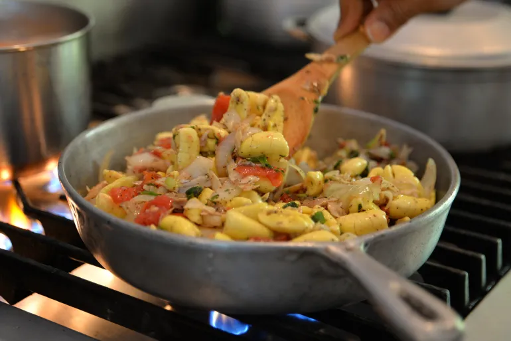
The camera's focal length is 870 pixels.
Operator: What's the distance from my viewpoint to the pan rim located at (253,244)? A rough figure will do. Answer in a sentence.
Robot: I'd say 19 inches.
Operator: What's the distance from my viewpoint to the wooden spoon handle located at (345,52)? A rough figure will do. Answer in a sentence.
Robot: I'd say 26 inches.
Operator: What's the distance from my viewpoint to the wooden spatula located at (314,87)? A rough figure will do. Answer in a sentence.
Robot: I'd say 26 inches.
Operator: What's the distance from my viewpoint to the diced tomato located at (263,173)? A rough figure will do. Answer in a sentence.
Robot: I'd say 22 inches.
